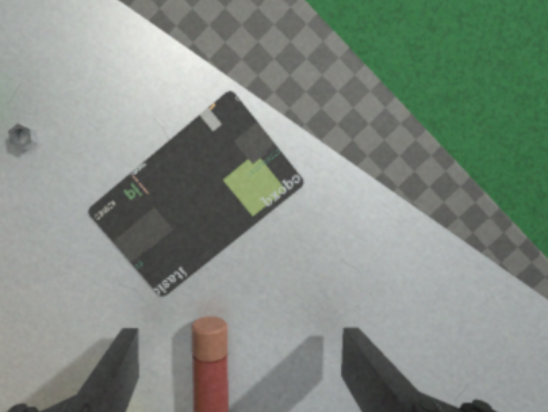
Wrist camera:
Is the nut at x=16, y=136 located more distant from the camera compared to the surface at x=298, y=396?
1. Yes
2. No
2
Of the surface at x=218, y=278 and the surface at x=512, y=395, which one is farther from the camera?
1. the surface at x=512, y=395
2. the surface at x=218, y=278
1
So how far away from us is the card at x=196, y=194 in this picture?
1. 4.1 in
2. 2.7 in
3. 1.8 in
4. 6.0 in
4
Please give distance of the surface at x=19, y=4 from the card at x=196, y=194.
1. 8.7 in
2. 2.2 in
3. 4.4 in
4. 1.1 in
3
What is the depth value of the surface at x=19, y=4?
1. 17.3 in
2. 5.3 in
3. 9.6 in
2
